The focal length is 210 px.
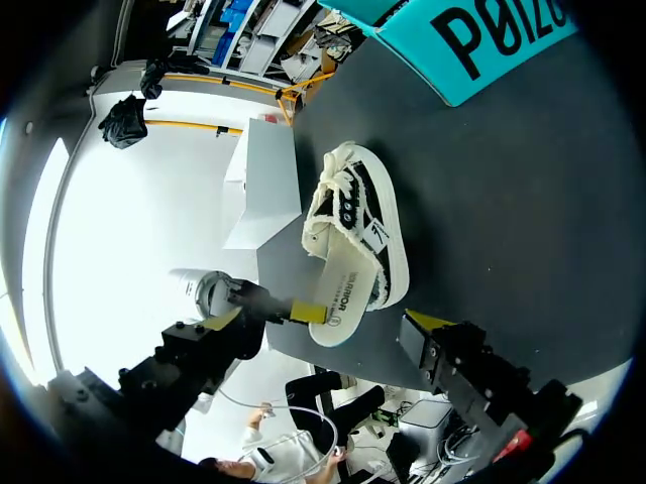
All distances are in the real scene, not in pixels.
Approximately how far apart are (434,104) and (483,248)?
203mm

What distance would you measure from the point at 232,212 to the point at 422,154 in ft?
2.266

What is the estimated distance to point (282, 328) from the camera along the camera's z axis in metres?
0.617

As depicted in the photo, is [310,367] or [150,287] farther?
[310,367]

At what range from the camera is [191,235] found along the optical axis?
1.419 meters

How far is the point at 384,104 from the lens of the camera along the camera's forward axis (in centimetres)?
29.7

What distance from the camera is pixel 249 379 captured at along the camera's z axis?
4.554 feet

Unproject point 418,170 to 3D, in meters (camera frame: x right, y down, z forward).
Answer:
(0.126, -0.094, 0.257)

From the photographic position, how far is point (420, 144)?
0.250 meters

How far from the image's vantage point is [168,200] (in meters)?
1.343

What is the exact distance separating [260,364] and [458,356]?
1.836 metres

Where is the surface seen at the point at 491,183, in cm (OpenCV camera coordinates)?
(18.3, -6.3, 17.6)

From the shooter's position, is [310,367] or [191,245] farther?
[310,367]

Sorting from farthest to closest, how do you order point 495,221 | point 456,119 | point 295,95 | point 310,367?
point 295,95 → point 310,367 → point 456,119 → point 495,221

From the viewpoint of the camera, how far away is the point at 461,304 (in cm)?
20.4

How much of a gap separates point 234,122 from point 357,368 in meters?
2.468

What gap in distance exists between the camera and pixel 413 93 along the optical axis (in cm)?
24.8
